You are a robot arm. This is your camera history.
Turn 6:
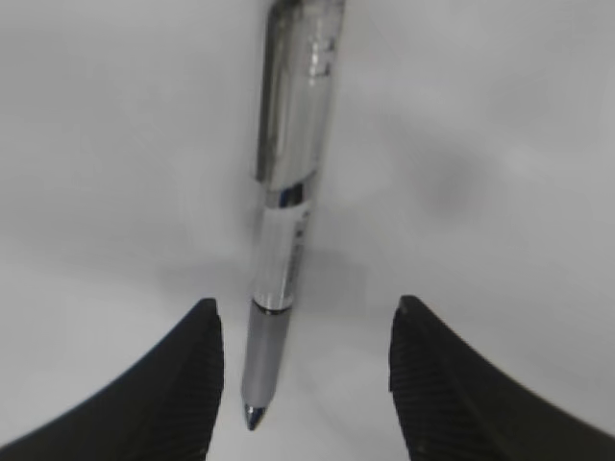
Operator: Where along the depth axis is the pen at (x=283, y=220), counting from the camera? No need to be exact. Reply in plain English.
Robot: Roughly 13 cm from the viewpoint.
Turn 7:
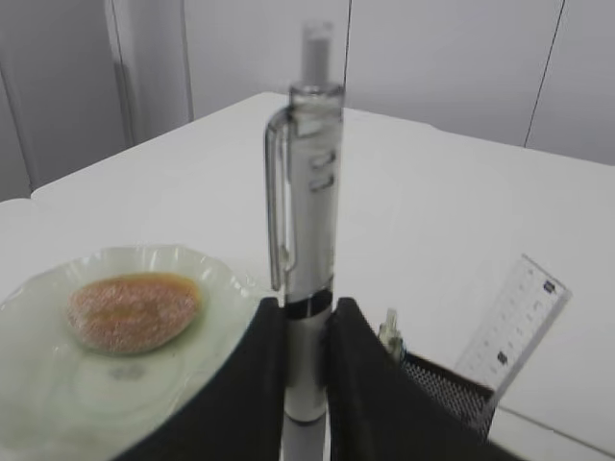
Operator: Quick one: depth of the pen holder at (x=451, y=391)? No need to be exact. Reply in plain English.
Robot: Estimated at 29 cm.
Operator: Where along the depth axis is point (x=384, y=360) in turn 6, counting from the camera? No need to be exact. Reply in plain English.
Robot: Maybe 16 cm.
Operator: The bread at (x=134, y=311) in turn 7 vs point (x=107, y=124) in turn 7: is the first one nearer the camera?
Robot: yes
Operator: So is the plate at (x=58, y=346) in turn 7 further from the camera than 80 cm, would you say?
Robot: no
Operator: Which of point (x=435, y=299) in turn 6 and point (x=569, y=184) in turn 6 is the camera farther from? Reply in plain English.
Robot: Point (x=435, y=299) in turn 6, by depth.
